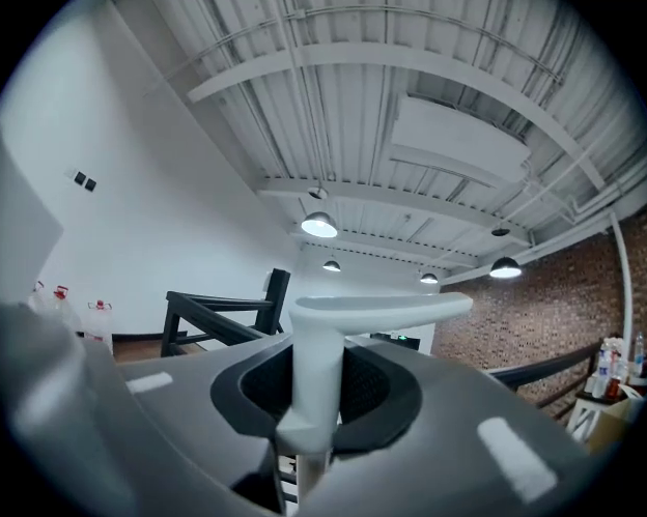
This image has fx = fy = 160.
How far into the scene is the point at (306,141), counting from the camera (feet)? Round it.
6 feet
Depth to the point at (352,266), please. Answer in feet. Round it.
19 feet
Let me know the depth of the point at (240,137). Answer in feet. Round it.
6 feet
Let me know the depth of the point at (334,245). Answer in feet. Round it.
19 feet
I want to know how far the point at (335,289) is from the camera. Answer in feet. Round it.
19 feet
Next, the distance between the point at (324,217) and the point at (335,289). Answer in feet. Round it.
14 feet
